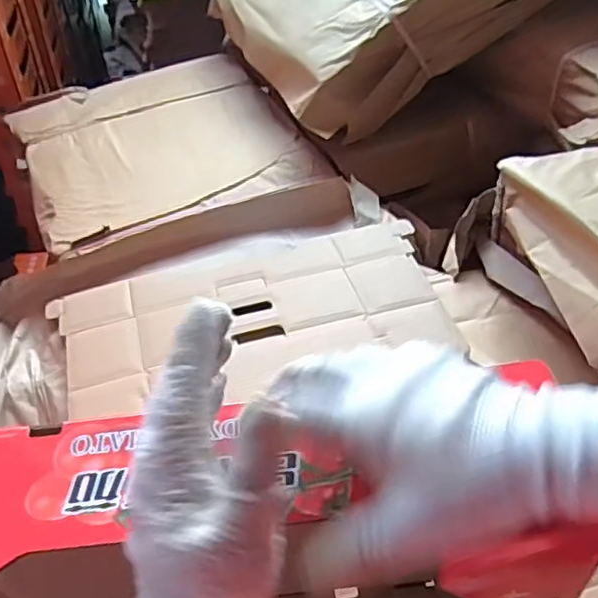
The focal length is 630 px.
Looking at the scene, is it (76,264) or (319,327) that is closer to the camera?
(319,327)

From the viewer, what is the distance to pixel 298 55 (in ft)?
3.517

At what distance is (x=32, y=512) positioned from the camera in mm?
307

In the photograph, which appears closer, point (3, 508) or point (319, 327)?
point (3, 508)

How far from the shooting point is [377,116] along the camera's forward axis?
1.091 m

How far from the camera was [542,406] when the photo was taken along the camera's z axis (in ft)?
0.828

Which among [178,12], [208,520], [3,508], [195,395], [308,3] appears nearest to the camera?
[208,520]

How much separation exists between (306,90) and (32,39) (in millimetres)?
1000

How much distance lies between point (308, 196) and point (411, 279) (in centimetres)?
22.6

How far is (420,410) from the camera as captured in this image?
262 millimetres

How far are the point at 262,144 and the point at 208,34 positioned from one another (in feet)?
1.741

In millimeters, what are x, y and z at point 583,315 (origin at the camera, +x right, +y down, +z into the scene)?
(301, 20, 659)

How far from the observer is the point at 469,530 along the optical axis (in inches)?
9.40

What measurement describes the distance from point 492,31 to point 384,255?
490mm

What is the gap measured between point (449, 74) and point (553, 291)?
1.927 feet

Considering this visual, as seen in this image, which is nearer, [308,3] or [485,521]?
[485,521]

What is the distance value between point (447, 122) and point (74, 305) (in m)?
0.723

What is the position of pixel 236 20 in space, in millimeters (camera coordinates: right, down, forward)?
(-119, -529, 1261)

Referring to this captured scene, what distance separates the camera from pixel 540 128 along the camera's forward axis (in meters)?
1.149

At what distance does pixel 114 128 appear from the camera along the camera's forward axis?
1.226 meters

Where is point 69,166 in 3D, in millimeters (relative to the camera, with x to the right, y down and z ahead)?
(-402, -227, 1131)

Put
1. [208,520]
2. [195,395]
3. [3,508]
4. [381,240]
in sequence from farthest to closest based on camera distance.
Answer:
1. [381,240]
2. [3,508]
3. [195,395]
4. [208,520]

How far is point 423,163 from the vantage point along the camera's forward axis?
113.5cm
